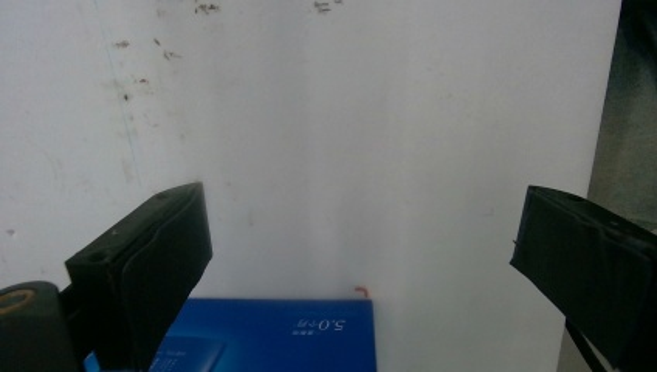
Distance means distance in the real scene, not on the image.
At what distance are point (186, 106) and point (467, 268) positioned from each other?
0.218m

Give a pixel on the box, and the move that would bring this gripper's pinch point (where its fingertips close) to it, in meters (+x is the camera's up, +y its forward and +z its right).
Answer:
[268,332], offset (-0.088, 0.105, -0.049)

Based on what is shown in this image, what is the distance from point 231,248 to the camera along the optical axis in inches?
9.56

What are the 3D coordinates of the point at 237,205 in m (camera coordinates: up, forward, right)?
(-0.013, 0.233, -0.063)

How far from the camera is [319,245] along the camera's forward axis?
0.237 meters

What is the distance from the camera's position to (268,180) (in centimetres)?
22.5

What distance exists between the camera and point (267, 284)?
0.819 ft

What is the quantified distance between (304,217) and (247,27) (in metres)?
0.125

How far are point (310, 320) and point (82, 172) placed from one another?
0.189 meters

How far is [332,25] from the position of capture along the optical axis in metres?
0.195

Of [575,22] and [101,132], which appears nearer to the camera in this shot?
[575,22]

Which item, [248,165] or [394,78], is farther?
[248,165]

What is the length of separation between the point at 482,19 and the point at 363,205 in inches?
5.12

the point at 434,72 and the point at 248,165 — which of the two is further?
the point at 248,165

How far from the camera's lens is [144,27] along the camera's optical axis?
203 millimetres

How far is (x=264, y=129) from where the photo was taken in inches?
8.49

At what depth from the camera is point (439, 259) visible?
0.767 feet

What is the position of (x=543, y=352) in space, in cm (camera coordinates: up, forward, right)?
(-12.5, 25.0, 16.1)
